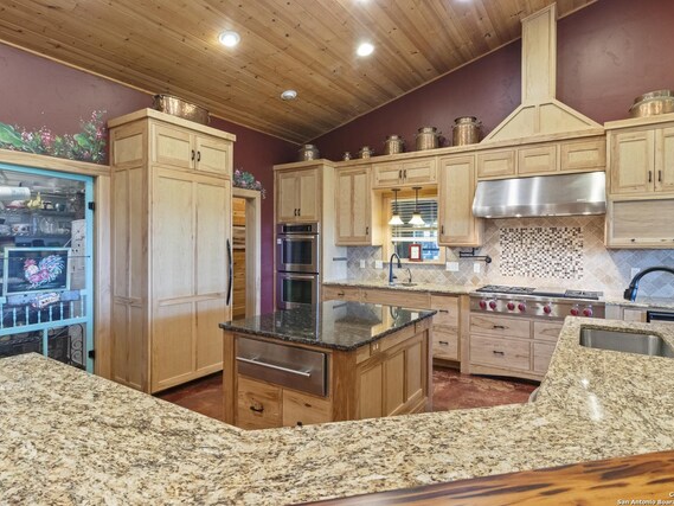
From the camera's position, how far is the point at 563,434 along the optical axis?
36.2 inches

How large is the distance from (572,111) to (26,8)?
4610 millimetres

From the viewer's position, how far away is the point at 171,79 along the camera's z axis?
390 cm

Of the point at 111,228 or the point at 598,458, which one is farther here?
the point at 111,228

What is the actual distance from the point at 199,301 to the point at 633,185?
4149 millimetres

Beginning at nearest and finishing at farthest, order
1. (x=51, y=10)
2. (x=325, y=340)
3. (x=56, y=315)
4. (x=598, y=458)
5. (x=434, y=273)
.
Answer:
1. (x=598, y=458)
2. (x=325, y=340)
3. (x=51, y=10)
4. (x=56, y=315)
5. (x=434, y=273)

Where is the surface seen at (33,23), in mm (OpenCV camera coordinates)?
(-2203, -1670, 2904)

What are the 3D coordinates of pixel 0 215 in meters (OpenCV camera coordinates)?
(-2.59, -0.29, 3.08)

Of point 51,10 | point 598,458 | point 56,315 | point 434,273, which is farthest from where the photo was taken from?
point 434,273

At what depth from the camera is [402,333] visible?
252cm

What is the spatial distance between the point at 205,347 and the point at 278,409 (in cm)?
199

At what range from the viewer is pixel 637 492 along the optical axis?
1.94ft

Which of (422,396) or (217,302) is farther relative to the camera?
(217,302)

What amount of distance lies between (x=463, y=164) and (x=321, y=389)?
10.6ft

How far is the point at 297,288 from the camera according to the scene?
532 centimetres

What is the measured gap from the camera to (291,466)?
77cm

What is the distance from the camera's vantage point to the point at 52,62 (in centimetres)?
330

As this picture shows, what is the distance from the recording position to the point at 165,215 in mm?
3541

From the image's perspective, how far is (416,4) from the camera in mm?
3483

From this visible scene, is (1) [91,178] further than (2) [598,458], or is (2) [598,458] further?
(1) [91,178]

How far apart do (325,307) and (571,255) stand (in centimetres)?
282

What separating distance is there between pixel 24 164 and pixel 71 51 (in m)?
0.99

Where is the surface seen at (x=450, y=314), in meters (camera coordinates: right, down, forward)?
(1.22, 0.66, 4.24)
